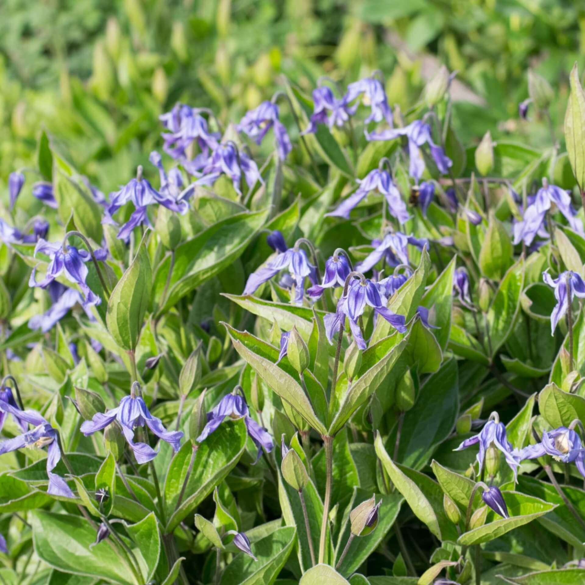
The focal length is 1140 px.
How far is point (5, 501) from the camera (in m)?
0.590
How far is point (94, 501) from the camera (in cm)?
54.9
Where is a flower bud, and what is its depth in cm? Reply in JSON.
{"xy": [197, 417], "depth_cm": 57.1}
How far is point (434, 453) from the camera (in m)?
0.611
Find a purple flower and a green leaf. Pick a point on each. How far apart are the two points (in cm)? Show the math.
Purple flower: at (131, 420), depth: about 53.3 cm
Green leaf: at (130, 300), depth: about 56.5 cm
Offset across the image: about 5.6 cm
Depth offset = 56.5 - 53.3 = 3.2 cm
Distance = sqrt(offset across the image^2 + depth offset^2) = sqrt(5.6^2 + 3.2^2) = 6.4 cm
